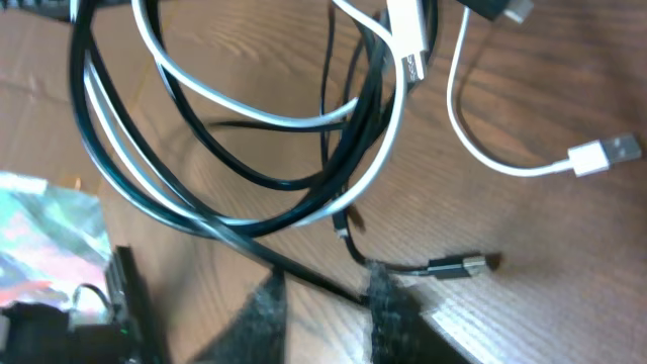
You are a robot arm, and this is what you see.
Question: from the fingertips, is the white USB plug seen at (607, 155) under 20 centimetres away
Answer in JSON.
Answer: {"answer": true}

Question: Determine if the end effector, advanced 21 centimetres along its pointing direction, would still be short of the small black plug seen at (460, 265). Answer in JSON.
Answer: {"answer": false}

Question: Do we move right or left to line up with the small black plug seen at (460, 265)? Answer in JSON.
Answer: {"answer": "right"}

